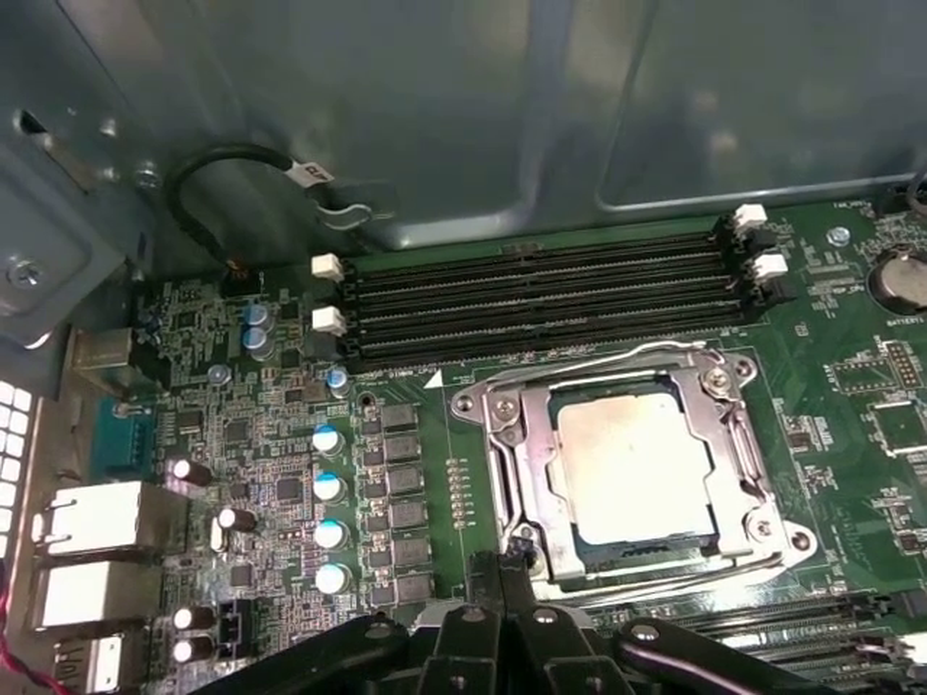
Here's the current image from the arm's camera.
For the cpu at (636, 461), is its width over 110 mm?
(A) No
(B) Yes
A
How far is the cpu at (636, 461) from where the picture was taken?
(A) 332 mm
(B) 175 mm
B
